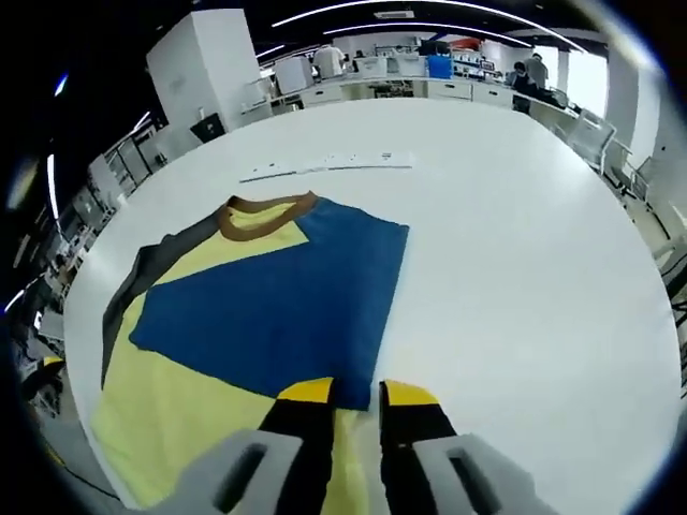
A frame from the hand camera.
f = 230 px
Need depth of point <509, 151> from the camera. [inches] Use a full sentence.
Point <509, 151> sits 11.3 in from the camera.
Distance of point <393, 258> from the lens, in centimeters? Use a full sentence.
Measured from the camera, point <393, 258> is 17.7 cm away.
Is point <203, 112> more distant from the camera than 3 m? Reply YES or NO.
NO
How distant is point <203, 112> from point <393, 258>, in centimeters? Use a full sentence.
Measured point to point, point <393, 258> and point <203, 112> are 284.6 cm apart.
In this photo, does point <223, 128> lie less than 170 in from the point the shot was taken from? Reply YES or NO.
YES
